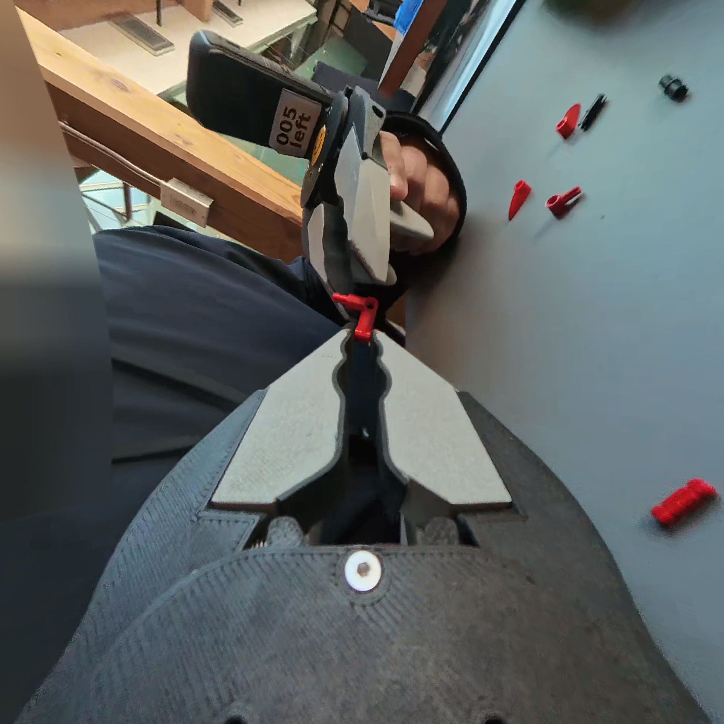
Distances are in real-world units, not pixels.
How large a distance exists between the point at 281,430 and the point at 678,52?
0.241m

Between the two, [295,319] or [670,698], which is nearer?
[670,698]

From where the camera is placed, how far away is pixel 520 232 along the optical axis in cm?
18.8

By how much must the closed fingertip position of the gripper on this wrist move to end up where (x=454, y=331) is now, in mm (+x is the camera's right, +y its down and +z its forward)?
(64, -7, 55)

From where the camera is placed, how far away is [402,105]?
115.7 centimetres

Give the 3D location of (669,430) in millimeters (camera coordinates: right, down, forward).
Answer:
(93, 21, 92)

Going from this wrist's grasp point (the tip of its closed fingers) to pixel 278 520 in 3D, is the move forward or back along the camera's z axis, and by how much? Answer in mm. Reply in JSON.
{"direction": "back", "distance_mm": 93}

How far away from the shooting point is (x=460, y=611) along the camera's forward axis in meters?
0.045

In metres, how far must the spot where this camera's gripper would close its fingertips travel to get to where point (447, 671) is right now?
0.126

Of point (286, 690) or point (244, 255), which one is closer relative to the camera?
point (286, 690)

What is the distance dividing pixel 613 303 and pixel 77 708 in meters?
0.173

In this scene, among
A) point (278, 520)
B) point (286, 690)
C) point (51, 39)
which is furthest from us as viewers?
point (51, 39)

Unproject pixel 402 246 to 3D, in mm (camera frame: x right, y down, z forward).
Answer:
(30, -87, 228)

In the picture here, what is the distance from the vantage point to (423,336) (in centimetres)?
24.2

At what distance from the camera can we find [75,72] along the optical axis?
691 millimetres

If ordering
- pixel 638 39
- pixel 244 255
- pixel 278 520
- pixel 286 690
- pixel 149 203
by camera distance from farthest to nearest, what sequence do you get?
pixel 149 203, pixel 244 255, pixel 638 39, pixel 278 520, pixel 286 690

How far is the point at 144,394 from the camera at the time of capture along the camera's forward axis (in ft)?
0.781

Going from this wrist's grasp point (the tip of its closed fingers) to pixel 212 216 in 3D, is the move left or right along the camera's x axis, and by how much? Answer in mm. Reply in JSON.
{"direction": "left", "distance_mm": 425}

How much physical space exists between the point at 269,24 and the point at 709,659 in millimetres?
6791

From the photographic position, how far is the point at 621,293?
120 mm

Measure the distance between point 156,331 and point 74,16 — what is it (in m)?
4.382

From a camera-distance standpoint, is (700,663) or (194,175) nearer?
(700,663)

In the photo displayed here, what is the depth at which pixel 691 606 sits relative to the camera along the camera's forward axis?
0.076m

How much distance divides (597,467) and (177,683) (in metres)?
0.124

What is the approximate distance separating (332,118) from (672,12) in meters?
0.181

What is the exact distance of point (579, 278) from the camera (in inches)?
5.49

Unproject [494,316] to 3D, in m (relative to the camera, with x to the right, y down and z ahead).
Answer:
(0.078, -0.027, 0.179)
